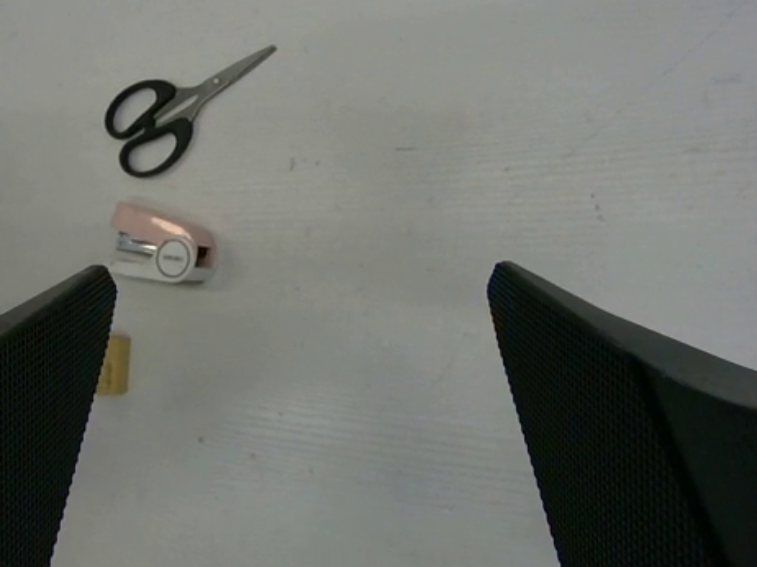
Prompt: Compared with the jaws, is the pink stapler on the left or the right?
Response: left

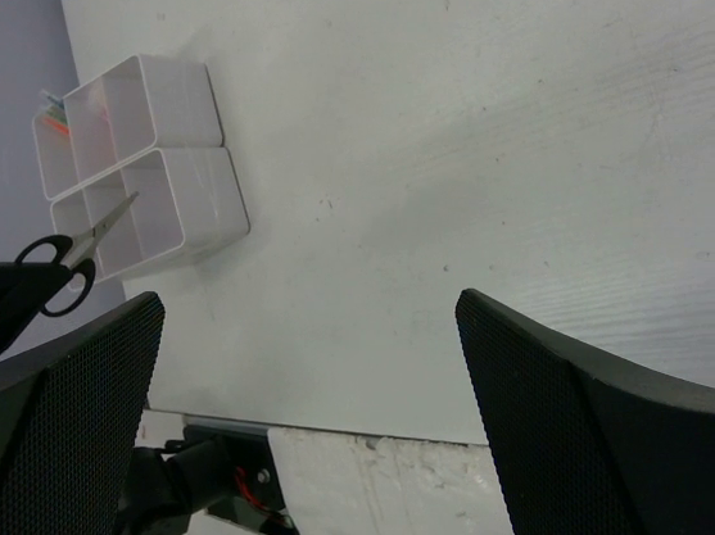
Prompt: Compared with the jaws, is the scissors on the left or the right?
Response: left

